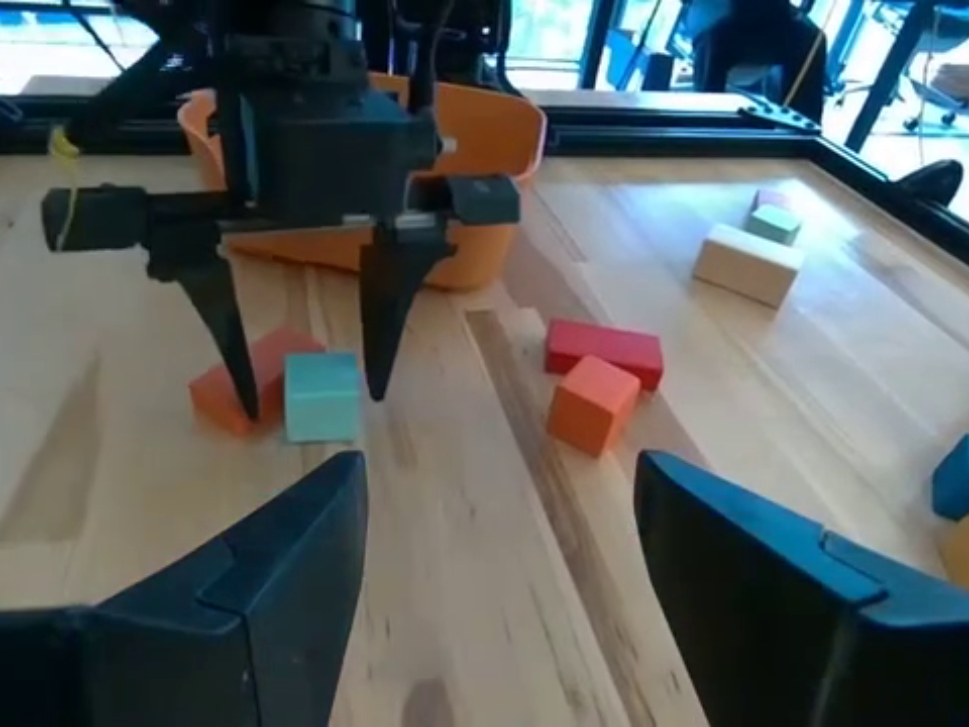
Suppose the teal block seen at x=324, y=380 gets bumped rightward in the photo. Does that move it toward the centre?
yes
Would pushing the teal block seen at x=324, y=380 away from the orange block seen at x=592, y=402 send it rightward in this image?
no
